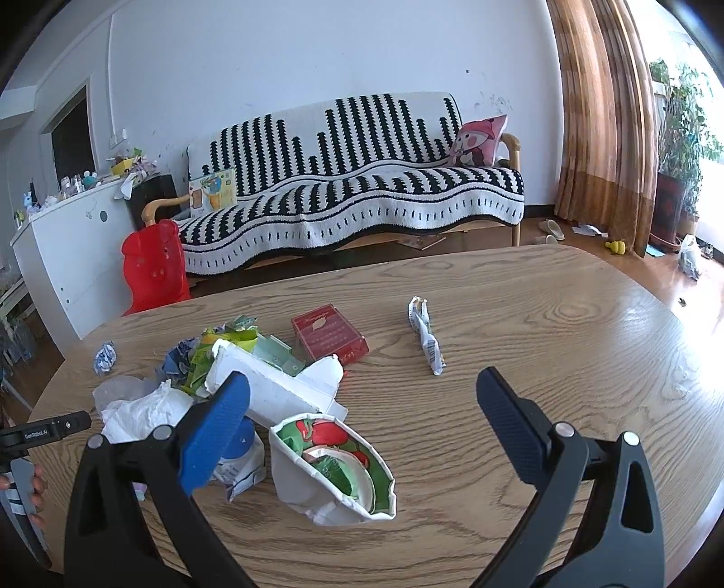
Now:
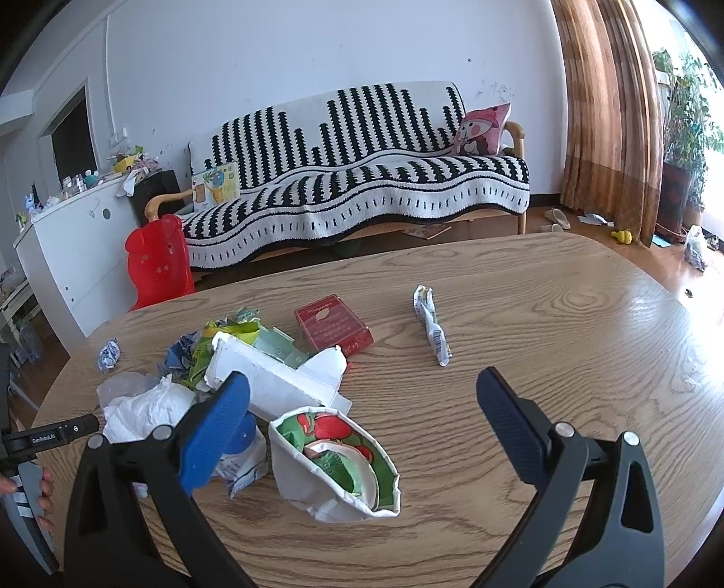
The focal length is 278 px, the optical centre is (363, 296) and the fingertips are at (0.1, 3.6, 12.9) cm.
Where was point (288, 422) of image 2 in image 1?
[287, 428]
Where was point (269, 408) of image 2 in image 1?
[267, 414]
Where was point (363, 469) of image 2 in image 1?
[360, 474]
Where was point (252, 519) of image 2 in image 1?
[249, 522]
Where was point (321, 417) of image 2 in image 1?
[318, 423]
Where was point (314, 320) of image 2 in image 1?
[311, 329]
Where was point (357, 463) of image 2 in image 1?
[354, 468]
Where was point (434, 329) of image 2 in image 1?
[428, 339]
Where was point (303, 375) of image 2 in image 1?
[300, 383]
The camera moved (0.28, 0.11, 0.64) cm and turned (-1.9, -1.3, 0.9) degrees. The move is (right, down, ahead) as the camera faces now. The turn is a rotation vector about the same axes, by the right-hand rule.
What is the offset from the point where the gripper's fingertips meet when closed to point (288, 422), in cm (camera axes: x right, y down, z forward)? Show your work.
Same point in image 1: (287, 428)
Lens distortion: too large to triangulate
Depth ≈ 13.7 cm
Right of the camera ≈ -4.2 cm
Down from the camera ≈ 6.9 cm
Offset = (right, down, depth) - fingertips = (-4.2, 6.9, 13.7) - (0.1, 3.6, 12.9) = (-4.3, 3.3, 0.8) cm
Is that point where the fingertips would close? no
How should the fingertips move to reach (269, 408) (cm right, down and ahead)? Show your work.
Same point in image 1: (267, 414)
Lens distortion: too large to triangulate
Depth ≈ 17.8 cm
Right of the camera ≈ -6.8 cm
Down from the camera ≈ 8.0 cm
Offset = (right, down, depth) - fingertips = (-6.8, 8.0, 17.8) - (0.1, 3.6, 12.9) = (-6.9, 4.4, 4.9) cm
Is that point where the fingertips would close? no
